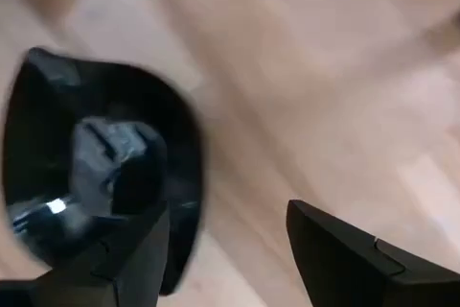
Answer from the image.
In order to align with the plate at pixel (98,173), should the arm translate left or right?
That's left.
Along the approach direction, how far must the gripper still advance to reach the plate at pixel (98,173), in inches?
That'd be 1.2 in.
